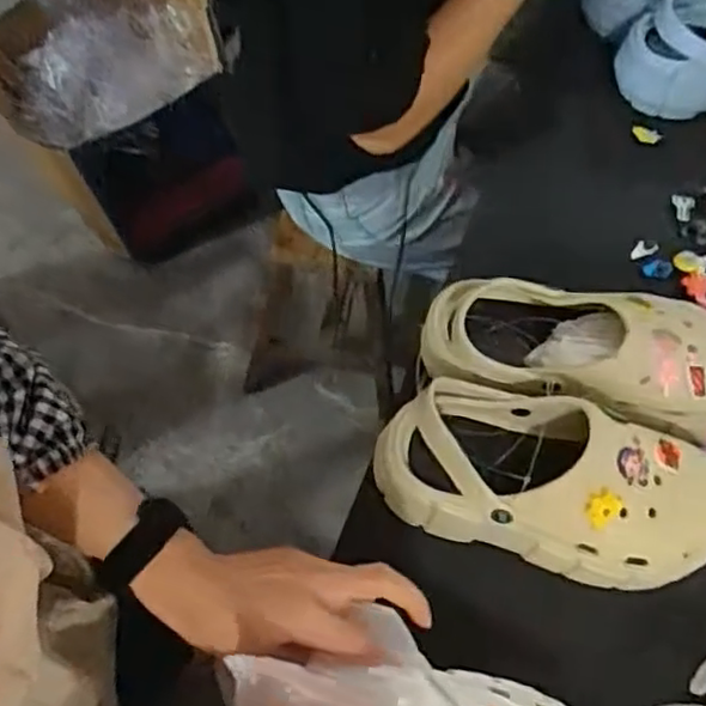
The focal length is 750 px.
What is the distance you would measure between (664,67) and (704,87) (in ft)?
0.14

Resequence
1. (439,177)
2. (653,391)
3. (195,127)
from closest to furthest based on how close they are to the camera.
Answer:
(653,391), (439,177), (195,127)

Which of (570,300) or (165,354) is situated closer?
(570,300)

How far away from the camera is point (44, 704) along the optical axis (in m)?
0.41

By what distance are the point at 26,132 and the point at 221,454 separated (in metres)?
0.64

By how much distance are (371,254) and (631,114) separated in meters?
0.34

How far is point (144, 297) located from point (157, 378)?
0.558 ft

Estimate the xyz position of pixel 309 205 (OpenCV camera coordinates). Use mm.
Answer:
(-55, -184, 939)

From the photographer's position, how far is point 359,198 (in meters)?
0.91

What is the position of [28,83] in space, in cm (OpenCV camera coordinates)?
(-53.6, -44.5, 123.5)

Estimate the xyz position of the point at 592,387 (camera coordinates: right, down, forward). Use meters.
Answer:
(0.183, 0.026, 0.578)

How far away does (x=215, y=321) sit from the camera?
1.48 m

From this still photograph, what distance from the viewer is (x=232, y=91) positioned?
1.22 m

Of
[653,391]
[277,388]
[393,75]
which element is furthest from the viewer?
[277,388]

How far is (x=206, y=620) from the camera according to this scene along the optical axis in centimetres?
43.2

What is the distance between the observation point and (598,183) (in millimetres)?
866

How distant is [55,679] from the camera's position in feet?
1.39

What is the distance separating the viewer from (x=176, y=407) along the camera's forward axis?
4.747 ft

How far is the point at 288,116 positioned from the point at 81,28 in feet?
1.33

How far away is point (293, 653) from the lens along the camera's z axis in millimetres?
430

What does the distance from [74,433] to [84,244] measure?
3.858 feet

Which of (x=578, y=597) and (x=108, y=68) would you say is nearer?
(x=578, y=597)

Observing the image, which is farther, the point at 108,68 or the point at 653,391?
the point at 108,68
